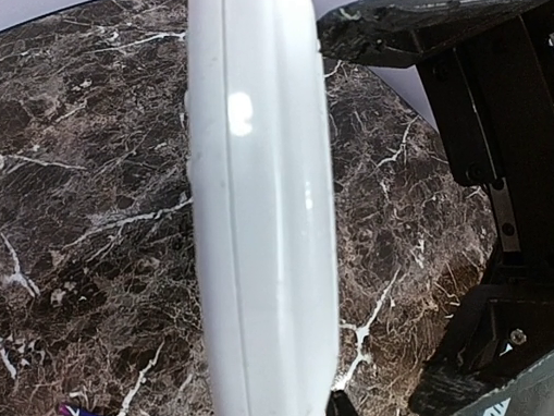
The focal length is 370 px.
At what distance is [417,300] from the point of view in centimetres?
41.0

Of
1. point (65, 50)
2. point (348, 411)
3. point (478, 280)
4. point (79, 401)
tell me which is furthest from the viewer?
point (478, 280)

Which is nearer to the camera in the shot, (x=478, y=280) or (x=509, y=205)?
(x=509, y=205)

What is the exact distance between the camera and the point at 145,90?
0.42m

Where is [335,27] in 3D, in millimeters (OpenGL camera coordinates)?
(12, 36, -68)

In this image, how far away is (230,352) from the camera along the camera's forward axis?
0.165ft

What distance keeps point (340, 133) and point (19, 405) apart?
486mm

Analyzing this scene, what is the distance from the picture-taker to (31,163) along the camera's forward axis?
1.043 feet

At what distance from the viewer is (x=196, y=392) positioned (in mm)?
277

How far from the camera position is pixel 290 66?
5.4 centimetres

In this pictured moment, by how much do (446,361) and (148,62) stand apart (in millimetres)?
476

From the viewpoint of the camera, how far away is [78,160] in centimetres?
34.1

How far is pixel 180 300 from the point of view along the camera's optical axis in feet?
1.03

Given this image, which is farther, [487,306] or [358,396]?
[358,396]

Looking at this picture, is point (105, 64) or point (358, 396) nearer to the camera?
point (358, 396)

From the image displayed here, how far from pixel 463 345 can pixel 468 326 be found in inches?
0.48

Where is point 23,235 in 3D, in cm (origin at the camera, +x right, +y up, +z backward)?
(-22.9, -2.5, -28.3)

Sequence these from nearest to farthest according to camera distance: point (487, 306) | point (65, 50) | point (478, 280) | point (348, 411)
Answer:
point (348, 411) → point (487, 306) → point (65, 50) → point (478, 280)

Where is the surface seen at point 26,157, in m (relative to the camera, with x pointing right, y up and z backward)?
(-0.254, 0.052, -0.319)

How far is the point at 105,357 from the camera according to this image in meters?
0.26

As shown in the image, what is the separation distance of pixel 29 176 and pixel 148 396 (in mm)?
235

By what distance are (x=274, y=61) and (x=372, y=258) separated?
0.39 m

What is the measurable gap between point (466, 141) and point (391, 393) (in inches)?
12.01
